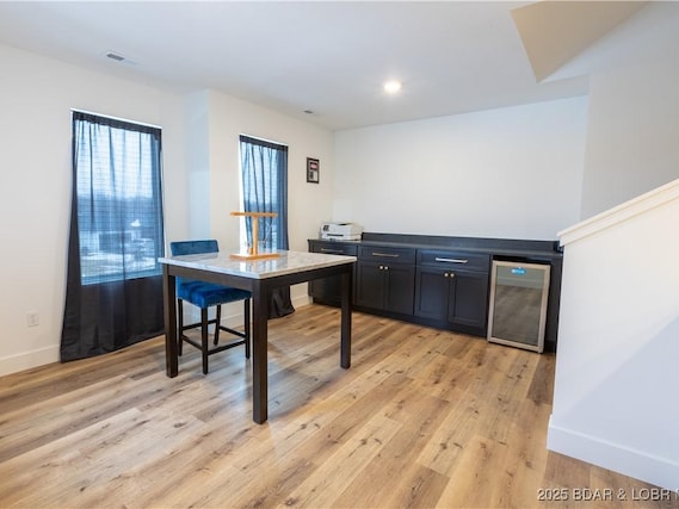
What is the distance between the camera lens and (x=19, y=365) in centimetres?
257

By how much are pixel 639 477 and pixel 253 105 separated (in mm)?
4007

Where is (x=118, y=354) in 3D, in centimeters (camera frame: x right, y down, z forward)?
(-184, 83, 293)

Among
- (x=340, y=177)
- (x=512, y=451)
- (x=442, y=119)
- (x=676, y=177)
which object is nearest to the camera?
(x=512, y=451)

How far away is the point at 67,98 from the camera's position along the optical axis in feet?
8.81

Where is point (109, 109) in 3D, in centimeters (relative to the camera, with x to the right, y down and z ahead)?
(-192, -121, 293)

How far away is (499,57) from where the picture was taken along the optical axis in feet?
8.57

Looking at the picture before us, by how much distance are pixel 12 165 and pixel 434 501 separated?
3314 mm

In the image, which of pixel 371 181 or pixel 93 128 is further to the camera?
pixel 371 181

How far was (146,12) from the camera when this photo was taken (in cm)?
200

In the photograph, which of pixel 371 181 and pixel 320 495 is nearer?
pixel 320 495

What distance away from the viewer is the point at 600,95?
2932 millimetres

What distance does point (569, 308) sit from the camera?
1.89m

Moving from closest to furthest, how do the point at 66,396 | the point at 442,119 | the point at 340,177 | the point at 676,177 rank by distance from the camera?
the point at 66,396
the point at 676,177
the point at 442,119
the point at 340,177

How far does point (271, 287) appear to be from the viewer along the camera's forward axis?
80.0 inches

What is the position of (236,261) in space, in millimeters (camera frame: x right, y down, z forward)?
(-686, 48, 2369)

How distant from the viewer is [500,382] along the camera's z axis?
2.66 meters

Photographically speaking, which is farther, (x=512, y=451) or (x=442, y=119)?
(x=442, y=119)

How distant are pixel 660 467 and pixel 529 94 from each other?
301 cm

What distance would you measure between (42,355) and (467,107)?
14.6 feet

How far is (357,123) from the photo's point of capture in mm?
4540

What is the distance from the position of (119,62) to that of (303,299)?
3104mm

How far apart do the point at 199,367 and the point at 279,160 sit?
96.7 inches
